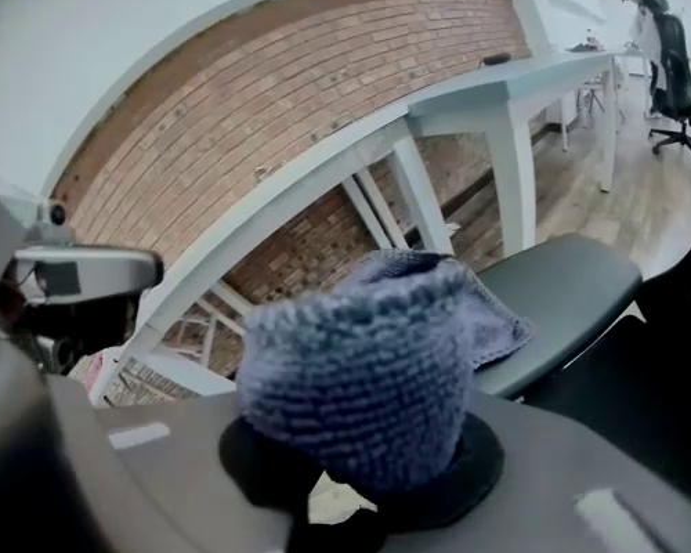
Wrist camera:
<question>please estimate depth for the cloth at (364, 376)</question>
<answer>About 5.2 centimeters</answer>
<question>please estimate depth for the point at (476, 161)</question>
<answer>About 109.0 centimeters</answer>
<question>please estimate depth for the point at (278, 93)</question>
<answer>About 66.1 centimeters</answer>
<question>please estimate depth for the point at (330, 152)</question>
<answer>About 31.3 centimeters</answer>
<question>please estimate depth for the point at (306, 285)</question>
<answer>About 110.4 centimeters</answer>
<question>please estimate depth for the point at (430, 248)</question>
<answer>About 53.4 centimeters</answer>
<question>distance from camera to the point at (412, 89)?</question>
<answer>About 78.7 centimeters</answer>
